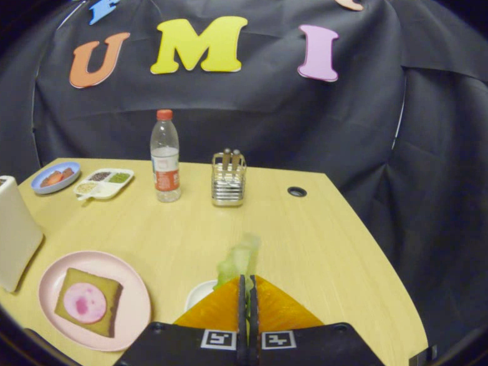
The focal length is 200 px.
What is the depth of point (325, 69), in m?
0.620
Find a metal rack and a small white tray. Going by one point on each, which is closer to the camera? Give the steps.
Metal rack: at (229, 181), depth: about 45.1 cm
Small white tray: at (198, 293), depth: about 24.5 cm
Compare the depths: 24.5 < 45.1
Answer: small white tray
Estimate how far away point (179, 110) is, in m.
0.678
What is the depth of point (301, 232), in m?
0.411
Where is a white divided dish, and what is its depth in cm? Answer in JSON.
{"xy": [104, 183], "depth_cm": 44.8}
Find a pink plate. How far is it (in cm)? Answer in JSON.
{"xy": [133, 310], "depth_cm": 18.0}
